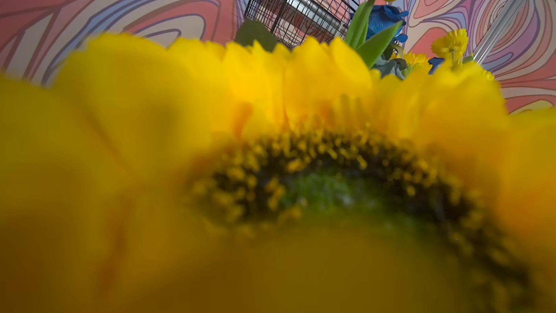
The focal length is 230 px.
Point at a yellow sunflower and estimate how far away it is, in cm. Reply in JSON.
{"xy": [450, 46], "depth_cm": 42.1}
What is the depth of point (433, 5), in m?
0.644
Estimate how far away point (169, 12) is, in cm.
38.1
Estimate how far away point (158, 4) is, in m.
0.370
